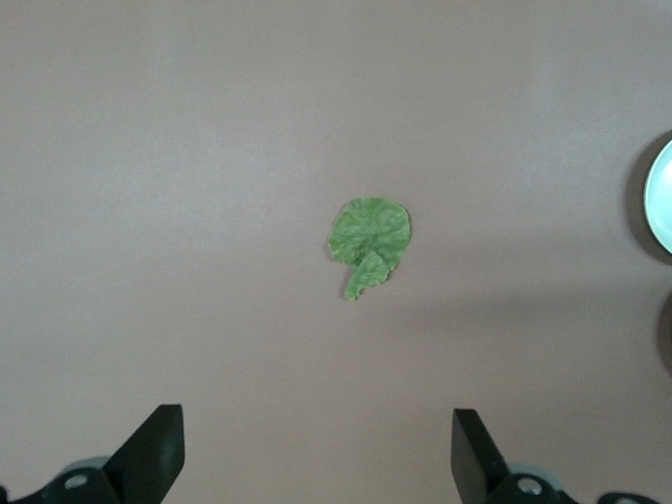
Report the depth value at pixel (569, 113). Use a full sentence.
=> Measured from the camera, pixel (569, 113) is 61.7 cm away.
What is the depth value of pixel (410, 380)? Use a full sentence.
=> The distance from the camera to pixel (410, 380) is 65.9 cm.
how far away is pixel (11, 159) from the camera in this shot
Use a full sentence.
=> Seen from the camera, pixel (11, 159) lies at a depth of 65.0 cm.
Checking: how far is pixel (348, 405) from my camera right now? Use a full sentence.
=> The estimated depth of pixel (348, 405) from the camera is 66.5 cm.
Less than 50 cm from the camera: is that where pixel (53, 63) is? (yes/no)
=> No.
